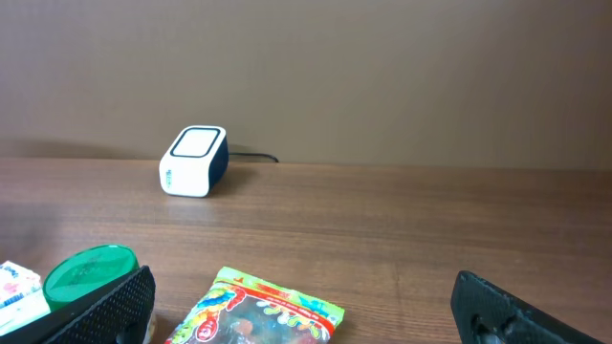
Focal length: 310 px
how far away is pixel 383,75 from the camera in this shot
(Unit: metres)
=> 0.55 metres.
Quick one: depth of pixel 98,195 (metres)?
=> 0.53 metres.
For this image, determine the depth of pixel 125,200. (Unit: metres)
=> 0.52 metres.
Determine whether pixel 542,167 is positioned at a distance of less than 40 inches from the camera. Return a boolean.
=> True
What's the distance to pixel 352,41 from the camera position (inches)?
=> 21 inches.
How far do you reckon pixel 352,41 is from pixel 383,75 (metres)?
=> 0.08 metres.
